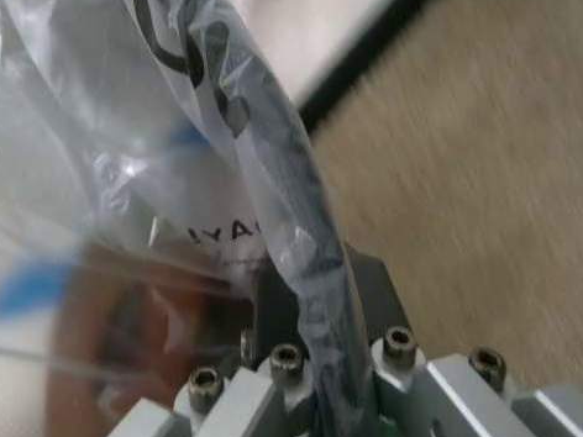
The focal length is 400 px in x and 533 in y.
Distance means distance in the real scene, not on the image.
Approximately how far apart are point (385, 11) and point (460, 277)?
0.803ft

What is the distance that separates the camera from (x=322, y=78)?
19.85 inches

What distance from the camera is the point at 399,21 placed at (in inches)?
19.35

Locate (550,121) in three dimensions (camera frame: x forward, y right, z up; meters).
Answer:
(0.380, 0.234, 0.065)

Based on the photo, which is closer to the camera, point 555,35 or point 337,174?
point 555,35

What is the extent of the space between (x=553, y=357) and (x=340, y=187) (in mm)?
260

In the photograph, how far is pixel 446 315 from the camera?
1.265 ft

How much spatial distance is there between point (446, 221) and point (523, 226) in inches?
2.65

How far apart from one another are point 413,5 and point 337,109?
123 mm

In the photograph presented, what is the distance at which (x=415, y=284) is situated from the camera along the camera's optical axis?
413mm

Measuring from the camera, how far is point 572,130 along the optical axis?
14.45 inches

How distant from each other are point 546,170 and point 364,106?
210 mm

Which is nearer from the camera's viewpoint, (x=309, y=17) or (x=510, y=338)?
(x=510, y=338)

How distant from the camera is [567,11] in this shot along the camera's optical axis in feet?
1.315

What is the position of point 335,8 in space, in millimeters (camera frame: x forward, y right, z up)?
(458, 48, 175)

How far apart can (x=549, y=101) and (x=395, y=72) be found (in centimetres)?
16.7

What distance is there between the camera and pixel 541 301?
34.2cm

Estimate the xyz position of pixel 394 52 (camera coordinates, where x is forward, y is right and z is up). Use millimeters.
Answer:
(507, 125, 151)

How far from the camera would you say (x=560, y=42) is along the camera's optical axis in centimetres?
39.7

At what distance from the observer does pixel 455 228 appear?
40.4 centimetres

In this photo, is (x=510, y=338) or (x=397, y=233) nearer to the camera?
(x=510, y=338)
